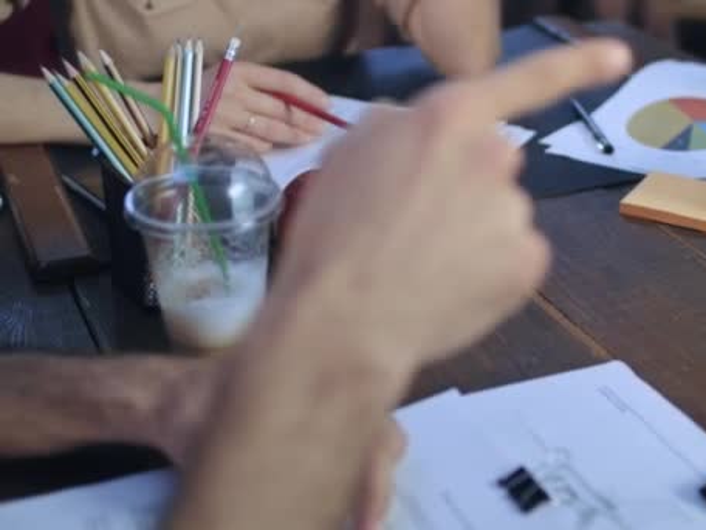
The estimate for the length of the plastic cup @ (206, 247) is 11.0 cm.
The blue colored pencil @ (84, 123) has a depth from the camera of 96.1 cm.
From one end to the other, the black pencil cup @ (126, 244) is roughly 9.1 cm.
